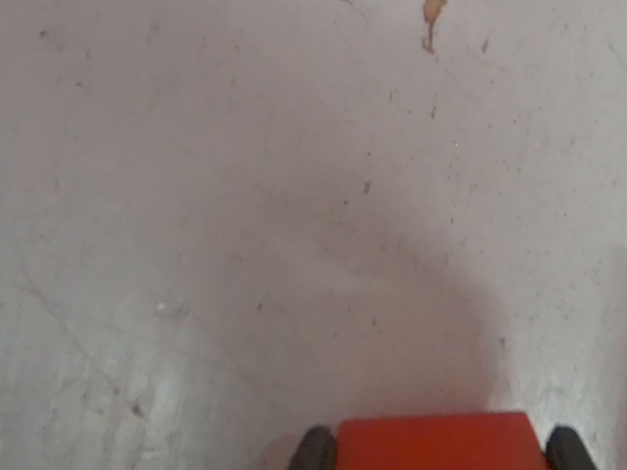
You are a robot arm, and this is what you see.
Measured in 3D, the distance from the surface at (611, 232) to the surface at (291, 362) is 6.1 cm.
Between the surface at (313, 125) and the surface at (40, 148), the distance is 4.3 cm.
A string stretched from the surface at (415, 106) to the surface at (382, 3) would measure 1.8 cm.
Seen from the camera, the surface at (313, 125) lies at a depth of 10.5 cm.
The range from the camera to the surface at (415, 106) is 10.4 cm.
